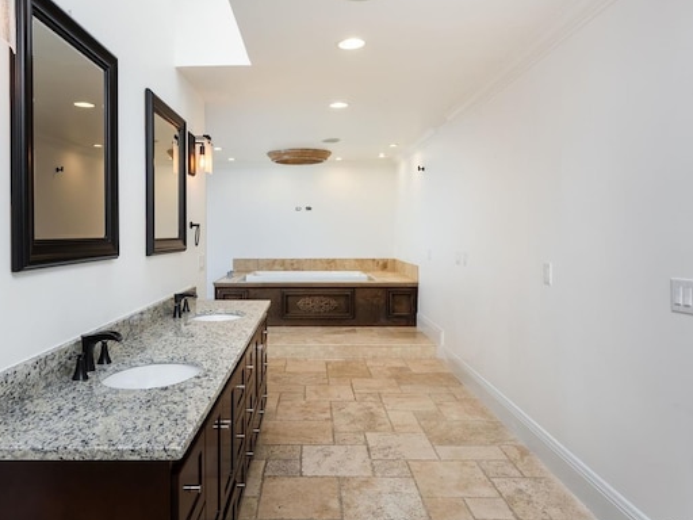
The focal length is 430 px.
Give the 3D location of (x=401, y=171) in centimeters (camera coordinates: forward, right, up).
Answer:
(668, 82, 135)

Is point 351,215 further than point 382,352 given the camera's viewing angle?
Yes

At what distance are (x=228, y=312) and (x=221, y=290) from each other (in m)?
3.05

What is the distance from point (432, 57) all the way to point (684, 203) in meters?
1.74

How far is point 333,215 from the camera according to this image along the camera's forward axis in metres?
7.11

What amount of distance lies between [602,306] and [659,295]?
343 mm

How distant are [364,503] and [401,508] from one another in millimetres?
179

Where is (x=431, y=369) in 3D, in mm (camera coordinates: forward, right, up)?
(4462, 835, -1092)

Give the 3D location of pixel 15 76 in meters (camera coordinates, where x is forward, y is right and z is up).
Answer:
(1.21, -0.98, 0.54)

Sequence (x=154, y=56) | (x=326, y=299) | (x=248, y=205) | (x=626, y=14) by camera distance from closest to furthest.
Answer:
(x=626, y=14) → (x=154, y=56) → (x=326, y=299) → (x=248, y=205)

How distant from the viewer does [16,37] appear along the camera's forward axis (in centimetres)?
123

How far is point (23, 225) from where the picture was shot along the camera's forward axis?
1.23 meters

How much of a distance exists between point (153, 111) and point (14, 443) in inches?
72.7

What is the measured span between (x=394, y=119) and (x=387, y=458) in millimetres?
3130

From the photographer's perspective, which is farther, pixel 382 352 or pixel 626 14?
pixel 382 352

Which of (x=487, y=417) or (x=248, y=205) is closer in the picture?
(x=487, y=417)

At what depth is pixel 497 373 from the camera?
3.30 m

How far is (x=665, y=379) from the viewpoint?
1.76 metres

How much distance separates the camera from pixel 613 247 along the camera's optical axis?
2.02 meters

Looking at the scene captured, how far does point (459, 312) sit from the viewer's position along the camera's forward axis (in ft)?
13.6

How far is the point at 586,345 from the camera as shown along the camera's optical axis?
7.34ft

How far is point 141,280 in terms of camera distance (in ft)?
7.26

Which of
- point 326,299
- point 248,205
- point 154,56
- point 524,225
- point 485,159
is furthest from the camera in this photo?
point 248,205
